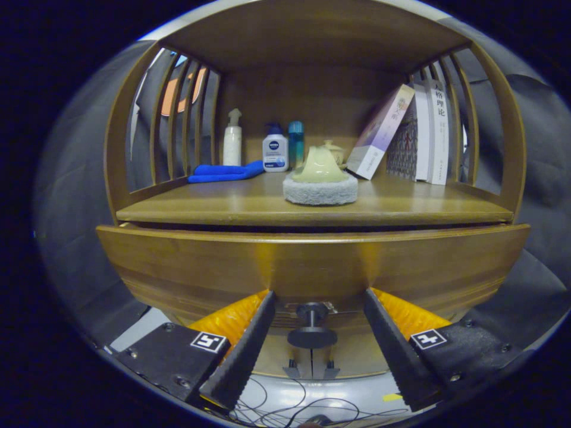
From the viewpoint, the spot at pixel column 338, row 153 is farther than the sponge located at column 319, row 189 by approximately 217 millimetres.
The range from the camera to the spot at pixel column 171, row 161 is 308 millimetres.
The depth at the bench located at column 408, row 208 is 147 millimetres.
In camera coordinates, the spot at pixel column 377, row 156 has a depth of 285 millimetres.
From the lens, the spot at pixel column 284, row 156 is about 432 millimetres away.
From the sponge located at column 319, row 189 to the bench located at column 408, row 208 it is 84 millimetres.
